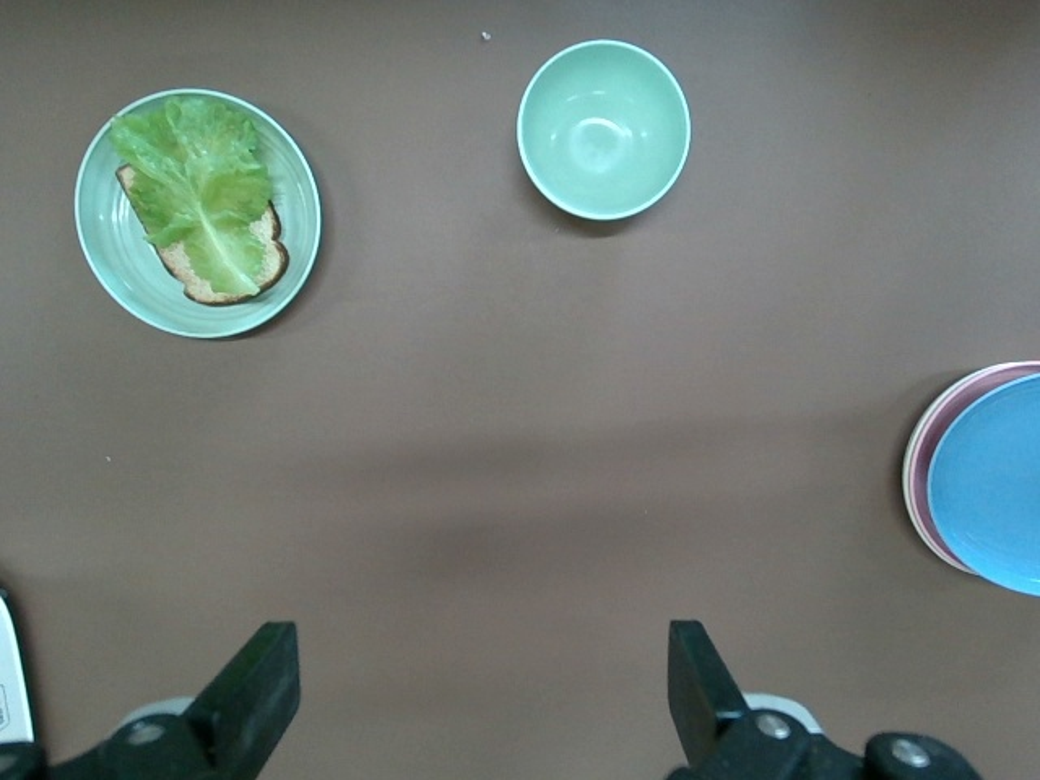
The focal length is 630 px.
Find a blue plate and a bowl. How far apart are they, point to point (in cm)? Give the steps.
Blue plate: pixel (993, 488), depth ≈ 57.7 cm
Bowl: pixel (603, 129), depth ≈ 52.5 cm
Gap across the image ≈ 48.0 cm
Depth gap = 57.7 - 52.5 = 5.2 cm
Distance = √(gap across the image² + depth gap²) = √(48.0² + 5.2²) = 48.3 cm
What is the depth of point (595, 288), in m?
0.555
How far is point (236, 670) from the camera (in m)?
0.125
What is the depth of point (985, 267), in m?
0.559
